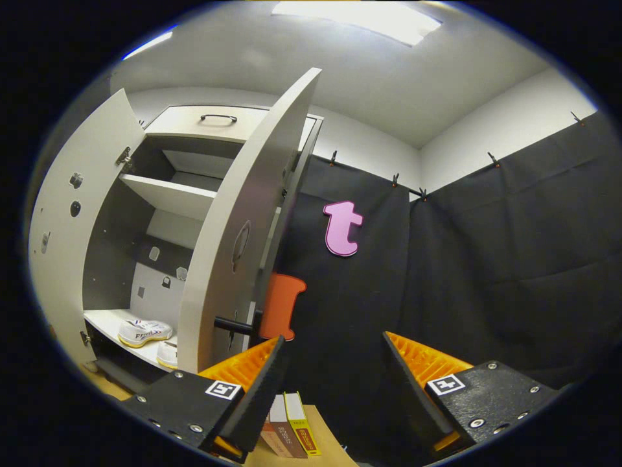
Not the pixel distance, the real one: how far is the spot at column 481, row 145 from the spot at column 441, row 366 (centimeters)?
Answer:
151 centimeters
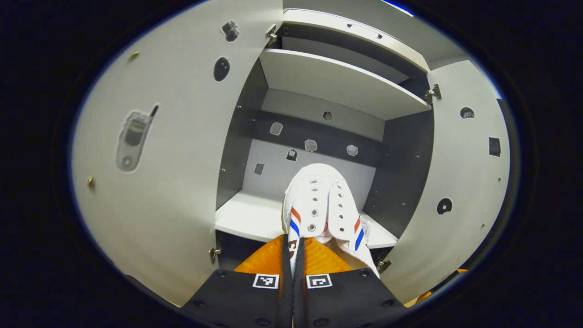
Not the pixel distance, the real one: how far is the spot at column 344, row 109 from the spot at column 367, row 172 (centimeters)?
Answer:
16 centimeters
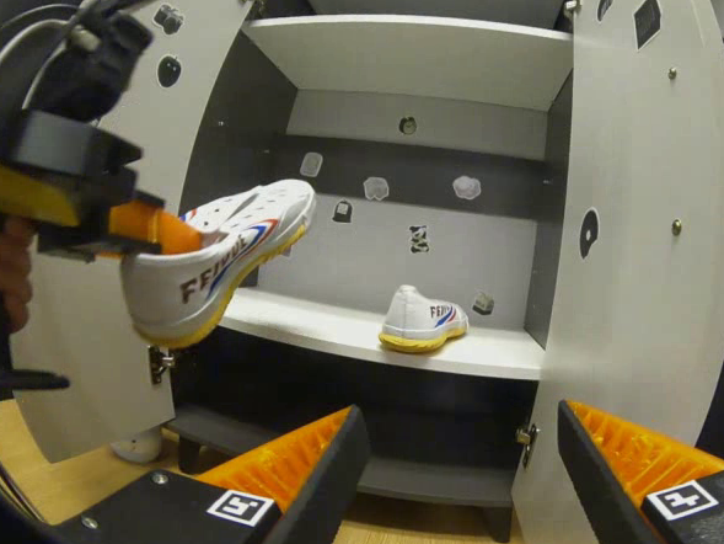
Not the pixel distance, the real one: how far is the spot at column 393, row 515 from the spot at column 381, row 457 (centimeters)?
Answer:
12 centimeters
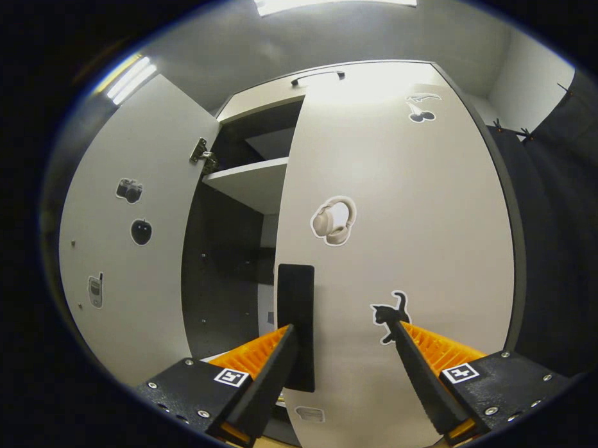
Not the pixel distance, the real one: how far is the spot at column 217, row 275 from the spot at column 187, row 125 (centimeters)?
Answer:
37 centimeters
